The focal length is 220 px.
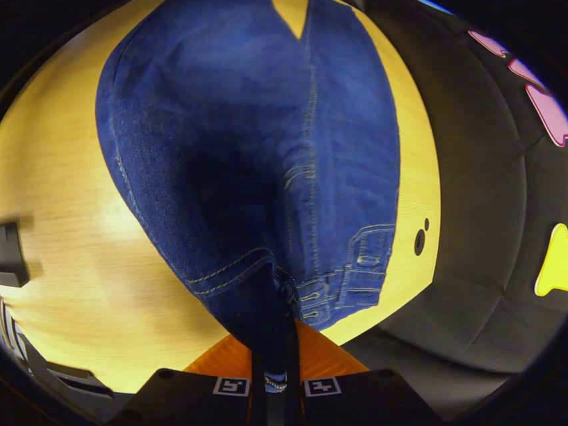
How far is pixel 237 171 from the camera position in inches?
6.08

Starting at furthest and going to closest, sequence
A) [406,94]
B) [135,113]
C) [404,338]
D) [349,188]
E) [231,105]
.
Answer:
[404,338]
[406,94]
[349,188]
[231,105]
[135,113]

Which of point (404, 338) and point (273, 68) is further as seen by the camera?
point (404, 338)

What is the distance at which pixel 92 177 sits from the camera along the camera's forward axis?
103mm

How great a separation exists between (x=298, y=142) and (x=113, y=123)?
0.147 meters

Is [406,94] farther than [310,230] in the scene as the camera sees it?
Yes

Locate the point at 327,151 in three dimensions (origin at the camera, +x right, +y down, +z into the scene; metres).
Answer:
(0.042, -0.067, 0.195)

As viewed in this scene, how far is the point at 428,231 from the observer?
1.237 feet

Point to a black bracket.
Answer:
(2, 254)

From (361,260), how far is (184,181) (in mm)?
196

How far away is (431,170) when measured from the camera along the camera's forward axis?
1.211 feet

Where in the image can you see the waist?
[272, 295]

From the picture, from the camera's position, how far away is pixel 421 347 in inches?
15.78

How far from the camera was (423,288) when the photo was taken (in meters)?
0.407

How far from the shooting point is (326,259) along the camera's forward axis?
19.2cm

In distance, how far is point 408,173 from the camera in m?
0.315

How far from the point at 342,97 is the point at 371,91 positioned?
0.246 ft

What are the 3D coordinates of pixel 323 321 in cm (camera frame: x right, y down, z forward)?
(4.1, 12.3, 18.8)

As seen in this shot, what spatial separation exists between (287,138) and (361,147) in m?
0.104
